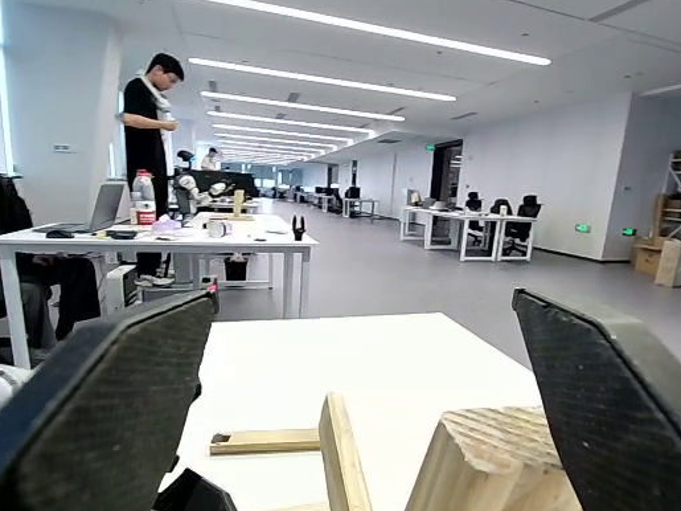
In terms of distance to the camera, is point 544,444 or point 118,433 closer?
point 118,433

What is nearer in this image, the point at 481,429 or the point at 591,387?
the point at 591,387

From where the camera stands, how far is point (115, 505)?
6.3cm

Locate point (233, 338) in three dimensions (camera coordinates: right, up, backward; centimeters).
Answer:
(-20.3, -15.8, -76.4)

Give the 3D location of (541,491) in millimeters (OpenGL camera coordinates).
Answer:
(46, -54, -87)

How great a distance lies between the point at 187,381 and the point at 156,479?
1.9 centimetres

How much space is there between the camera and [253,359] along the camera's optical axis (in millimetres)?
669

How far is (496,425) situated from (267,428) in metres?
0.43

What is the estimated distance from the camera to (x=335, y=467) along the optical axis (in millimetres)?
198

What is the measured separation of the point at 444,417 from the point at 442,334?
72.7 centimetres

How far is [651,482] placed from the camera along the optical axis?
5.1 centimetres

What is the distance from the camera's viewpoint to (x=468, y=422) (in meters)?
0.10

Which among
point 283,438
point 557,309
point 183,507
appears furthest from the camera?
point 283,438

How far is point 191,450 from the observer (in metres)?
0.43

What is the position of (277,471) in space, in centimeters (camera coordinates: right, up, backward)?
(-6.4, -21.9, -39.7)

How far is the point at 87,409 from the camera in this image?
0.06 metres

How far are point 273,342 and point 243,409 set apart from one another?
0.23 meters

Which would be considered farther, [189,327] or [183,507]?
[183,507]

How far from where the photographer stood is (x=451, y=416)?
10.1 cm

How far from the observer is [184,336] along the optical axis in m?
0.09

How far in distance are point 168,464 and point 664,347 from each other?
9.1 centimetres

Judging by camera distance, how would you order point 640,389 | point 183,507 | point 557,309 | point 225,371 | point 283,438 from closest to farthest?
1. point 640,389
2. point 557,309
3. point 183,507
4. point 283,438
5. point 225,371

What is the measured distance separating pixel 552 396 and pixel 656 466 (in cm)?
3.0
